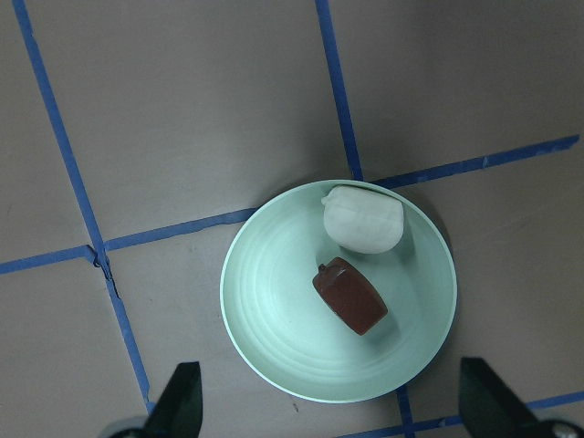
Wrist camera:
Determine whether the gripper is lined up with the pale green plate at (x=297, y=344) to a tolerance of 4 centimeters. Nope
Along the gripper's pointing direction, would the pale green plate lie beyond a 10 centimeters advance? Yep
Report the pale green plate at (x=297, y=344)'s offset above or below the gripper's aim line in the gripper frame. Down: 8.2 centimeters
